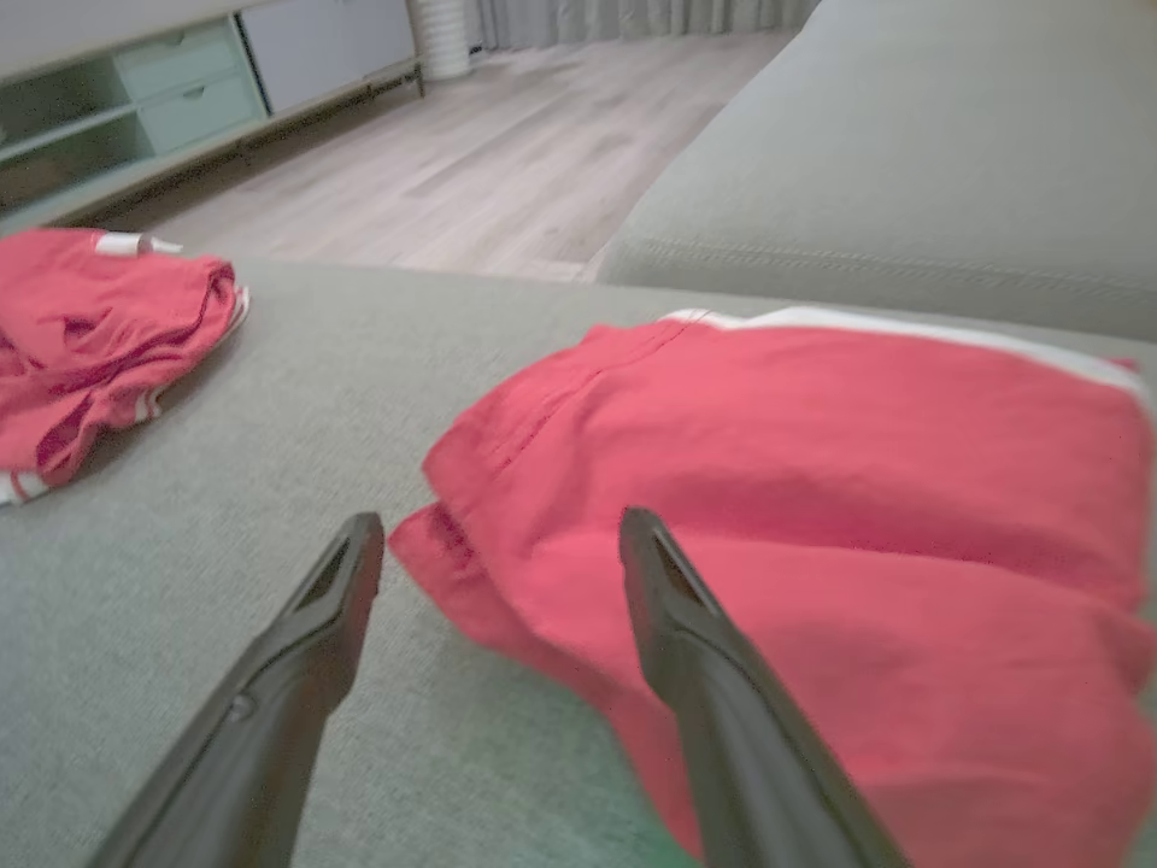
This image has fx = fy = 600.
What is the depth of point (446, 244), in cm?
140.3
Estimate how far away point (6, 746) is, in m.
0.19
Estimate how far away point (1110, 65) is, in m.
0.55
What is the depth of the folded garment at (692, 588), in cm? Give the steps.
True size ≈ 15.9 cm
Edges: (422, 588), (1147, 588)
Size in pixels = 1147 - 422 = 725 px
Depth = focal length × true size / size in pixels = 600 × 15.9 / 725 = 13.2 cm
